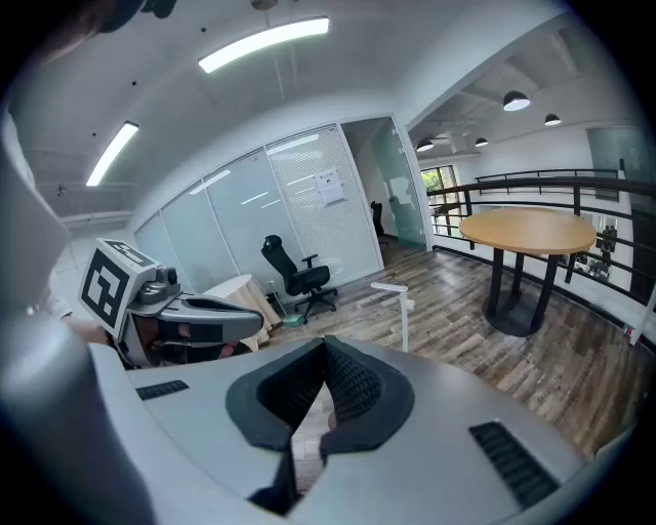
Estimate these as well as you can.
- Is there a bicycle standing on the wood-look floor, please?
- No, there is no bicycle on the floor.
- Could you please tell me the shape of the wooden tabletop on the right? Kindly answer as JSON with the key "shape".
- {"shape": "round"}
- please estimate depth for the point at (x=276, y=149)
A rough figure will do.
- 1.9 meters.
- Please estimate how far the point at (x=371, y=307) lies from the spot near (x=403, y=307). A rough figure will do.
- 1.3 meters.
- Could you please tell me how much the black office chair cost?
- Can't tell from the photo.
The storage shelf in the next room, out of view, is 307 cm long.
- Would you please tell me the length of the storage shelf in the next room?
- The storage shelf in the next room is 307 cm long.
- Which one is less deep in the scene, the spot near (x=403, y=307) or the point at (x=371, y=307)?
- The spot near (x=403, y=307).
